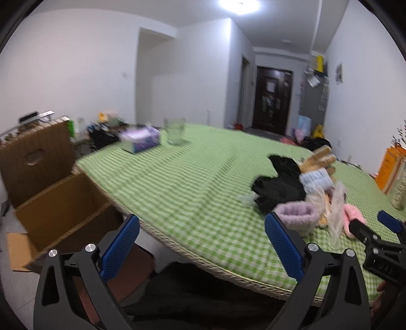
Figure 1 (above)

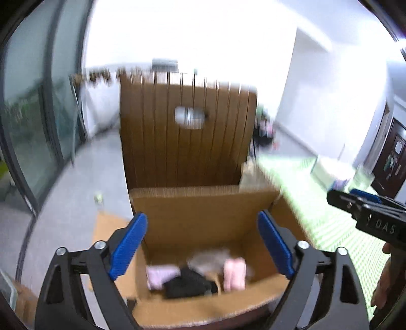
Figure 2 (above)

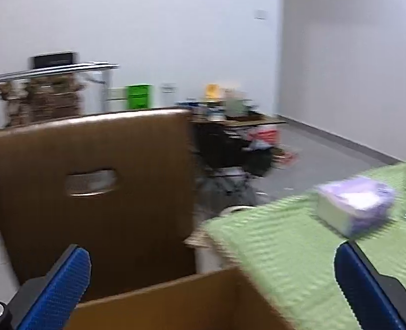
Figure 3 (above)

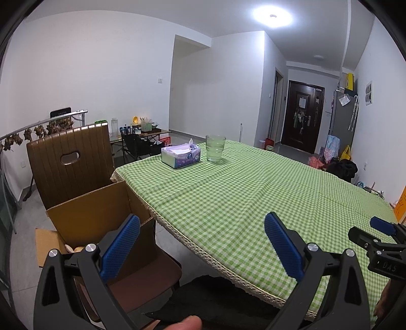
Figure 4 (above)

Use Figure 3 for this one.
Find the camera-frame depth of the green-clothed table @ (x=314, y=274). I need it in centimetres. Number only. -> 38.5
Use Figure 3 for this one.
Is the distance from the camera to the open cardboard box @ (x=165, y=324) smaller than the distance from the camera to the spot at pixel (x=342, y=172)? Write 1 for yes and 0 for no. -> 1
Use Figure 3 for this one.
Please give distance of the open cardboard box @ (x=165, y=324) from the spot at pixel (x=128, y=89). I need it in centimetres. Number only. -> 203.1
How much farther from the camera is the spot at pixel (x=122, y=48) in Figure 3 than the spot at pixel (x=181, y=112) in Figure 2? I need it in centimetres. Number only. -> 169.1
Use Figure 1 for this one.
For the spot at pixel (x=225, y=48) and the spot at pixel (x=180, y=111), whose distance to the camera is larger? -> spot at pixel (x=180, y=111)
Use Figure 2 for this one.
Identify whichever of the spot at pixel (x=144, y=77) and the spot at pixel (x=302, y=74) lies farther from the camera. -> spot at pixel (x=302, y=74)
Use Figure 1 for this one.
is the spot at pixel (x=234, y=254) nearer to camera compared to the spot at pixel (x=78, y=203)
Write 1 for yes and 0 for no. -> 1
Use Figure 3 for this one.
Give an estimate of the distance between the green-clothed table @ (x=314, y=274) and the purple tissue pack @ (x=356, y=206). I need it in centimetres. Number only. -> 13.9
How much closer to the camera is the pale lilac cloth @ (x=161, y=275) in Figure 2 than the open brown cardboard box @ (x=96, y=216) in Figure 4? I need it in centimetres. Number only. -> 11.8
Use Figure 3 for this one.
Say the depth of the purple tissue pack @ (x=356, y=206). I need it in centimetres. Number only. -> 44.5
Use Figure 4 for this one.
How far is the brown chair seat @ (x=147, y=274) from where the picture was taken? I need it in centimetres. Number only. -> 43.3
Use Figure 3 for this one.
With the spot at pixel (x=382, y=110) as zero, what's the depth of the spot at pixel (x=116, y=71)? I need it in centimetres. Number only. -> -64.2
